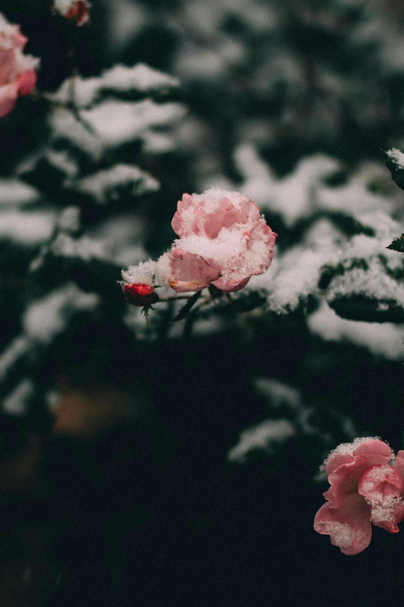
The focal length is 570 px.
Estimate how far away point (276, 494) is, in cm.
46.1
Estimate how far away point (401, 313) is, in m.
0.355
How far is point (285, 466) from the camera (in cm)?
44.5
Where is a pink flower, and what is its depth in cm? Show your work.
Location: (217, 243)
Endpoints: (161, 274), (263, 217)
Span in pixels = sqrt((263 - 161)**2 + (274 - 217)**2) = 117 px
Actual span ~ 6.4 cm
Depth = focal length * actual span / span in pixels = 570 * 6.4 / 117 = 31.2 cm
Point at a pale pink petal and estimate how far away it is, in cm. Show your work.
Location: (346, 524)
Endpoints: (322, 506), (369, 542)
Span in pixels = sqrt((369 - 322)**2 + (542 - 506)**2) = 59 px
Actual span ~ 3.3 cm
Depth = focal length * actual span / span in pixels = 570 * 3.3 / 59 = 31.9 cm
